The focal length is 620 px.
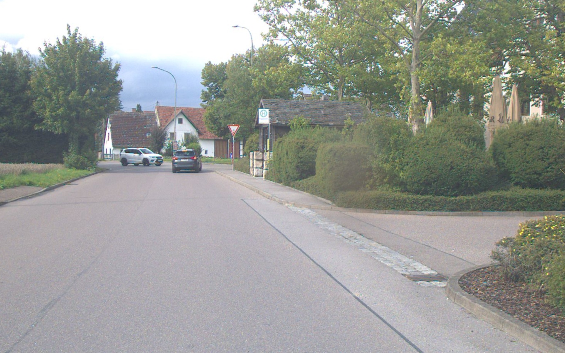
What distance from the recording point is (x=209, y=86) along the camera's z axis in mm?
60590

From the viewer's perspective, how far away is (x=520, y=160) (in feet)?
51.1

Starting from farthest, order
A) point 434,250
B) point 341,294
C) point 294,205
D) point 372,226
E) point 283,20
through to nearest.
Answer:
point 283,20, point 294,205, point 372,226, point 434,250, point 341,294

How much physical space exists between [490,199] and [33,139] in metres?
38.4

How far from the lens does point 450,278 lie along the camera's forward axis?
25.5 ft

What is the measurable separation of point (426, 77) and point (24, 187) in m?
16.1

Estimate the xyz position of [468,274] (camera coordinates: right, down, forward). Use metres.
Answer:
(2.18, 1.09, 7.30)

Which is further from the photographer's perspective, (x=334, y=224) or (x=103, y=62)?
(x=103, y=62)

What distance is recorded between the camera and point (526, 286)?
6.67 m

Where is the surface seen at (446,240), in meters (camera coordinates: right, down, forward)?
(2.83, 1.04, 10.70)

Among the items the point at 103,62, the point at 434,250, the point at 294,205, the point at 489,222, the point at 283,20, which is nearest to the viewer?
the point at 434,250

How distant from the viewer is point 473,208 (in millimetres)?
15094

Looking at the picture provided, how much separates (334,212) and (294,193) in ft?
17.1

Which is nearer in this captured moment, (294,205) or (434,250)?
(434,250)

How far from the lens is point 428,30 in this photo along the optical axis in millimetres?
25944

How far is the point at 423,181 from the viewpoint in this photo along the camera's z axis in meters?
15.3

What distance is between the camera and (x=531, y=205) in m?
15.1

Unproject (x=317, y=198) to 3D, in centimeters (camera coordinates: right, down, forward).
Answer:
(105, 62, 1849)

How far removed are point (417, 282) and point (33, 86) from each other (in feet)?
129

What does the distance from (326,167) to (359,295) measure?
10520 millimetres

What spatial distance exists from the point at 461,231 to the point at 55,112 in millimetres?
34948

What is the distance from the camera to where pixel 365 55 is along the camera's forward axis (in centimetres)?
3617

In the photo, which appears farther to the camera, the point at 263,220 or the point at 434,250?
the point at 263,220
